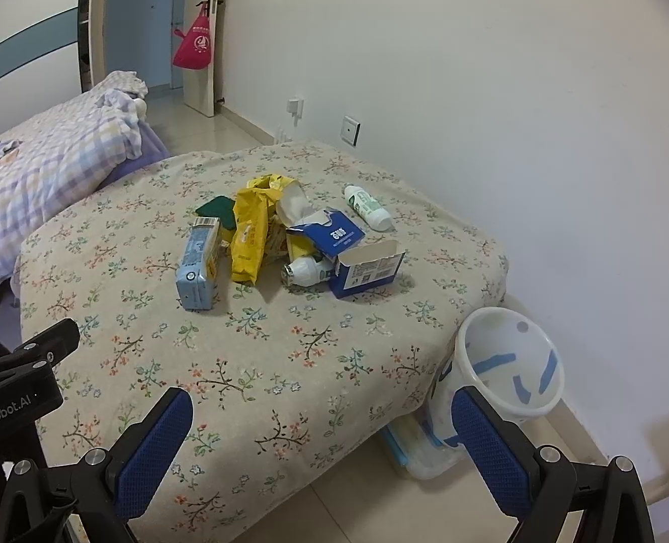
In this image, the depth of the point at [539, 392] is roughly 37.9 cm.
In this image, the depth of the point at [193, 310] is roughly 33.2 cm.
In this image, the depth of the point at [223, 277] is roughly 37.5 cm.
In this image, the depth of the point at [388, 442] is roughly 43.9 cm.
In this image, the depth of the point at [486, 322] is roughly 44.3 cm.
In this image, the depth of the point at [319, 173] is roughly 63.0 cm.
